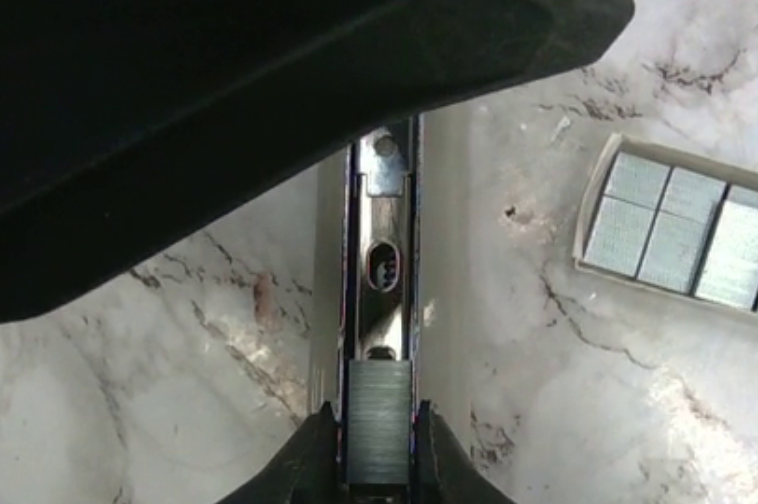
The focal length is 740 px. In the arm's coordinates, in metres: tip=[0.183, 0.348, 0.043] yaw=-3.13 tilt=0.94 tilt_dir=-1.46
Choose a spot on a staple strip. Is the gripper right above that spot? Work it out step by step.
Staple strip: at (379, 409)
Going straight down, the gripper lands at: (376, 434)
Gap right in the image ≈ 0.002 m
Gap up in the image ≈ 0.006 m
Image right, in the arm's axes = (cos(yaw), sin(yaw)) = (cos(-3.13), sin(-3.13)) = (-1.000, -0.012)
Image up, in the arm's axes = (-sin(yaw), cos(yaw)) = (0.012, -1.000)
Move = gap right * image right + gap up * image up = 0.002 * (-1.000, -0.012) + 0.006 * (0.012, -1.000) = (-0.002, -0.006) m
New position = tip + move = (0.183, 0.348) + (-0.002, -0.006) = (0.181, 0.342) m
Length of the move = sqrt((-0.002)^2 + (-0.006)^2) = 0.006 m
Lined up (within 0.02 m)? 0.006 < 0.02, so yes
